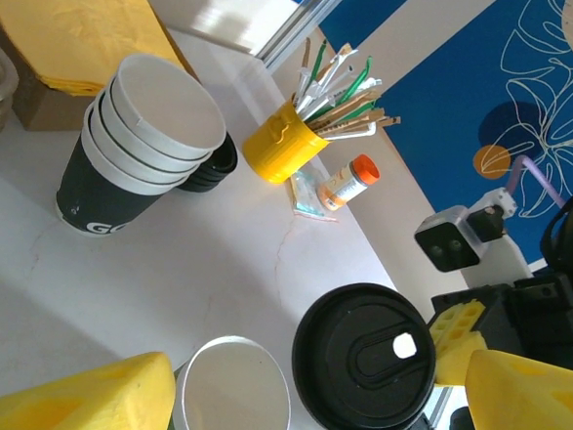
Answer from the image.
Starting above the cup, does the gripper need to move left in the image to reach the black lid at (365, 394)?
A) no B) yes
A) no
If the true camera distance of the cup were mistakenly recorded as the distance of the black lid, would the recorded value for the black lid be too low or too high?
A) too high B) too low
A) too high
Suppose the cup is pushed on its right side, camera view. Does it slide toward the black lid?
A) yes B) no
B) no
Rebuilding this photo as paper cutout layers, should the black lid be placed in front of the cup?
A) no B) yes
B) yes
